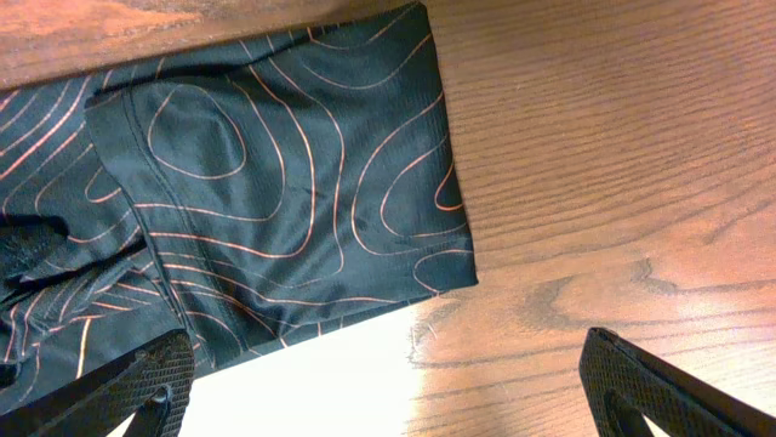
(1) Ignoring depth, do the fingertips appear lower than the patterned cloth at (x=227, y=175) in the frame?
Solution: Yes.
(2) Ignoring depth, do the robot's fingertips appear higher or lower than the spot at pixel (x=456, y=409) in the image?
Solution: In the image, the robot's fingertips appear higher than the spot at pixel (x=456, y=409).
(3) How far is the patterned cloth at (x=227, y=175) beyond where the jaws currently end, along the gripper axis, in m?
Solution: Estimated 0.106 m.
